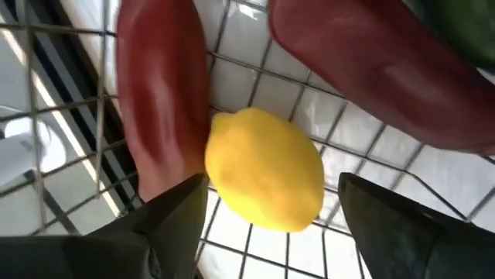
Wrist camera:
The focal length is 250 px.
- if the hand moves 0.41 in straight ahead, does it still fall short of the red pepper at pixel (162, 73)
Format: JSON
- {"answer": true}
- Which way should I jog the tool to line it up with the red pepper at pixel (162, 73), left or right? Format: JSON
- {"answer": "left"}
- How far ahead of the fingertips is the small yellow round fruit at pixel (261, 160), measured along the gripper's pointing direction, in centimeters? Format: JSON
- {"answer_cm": 1.3}
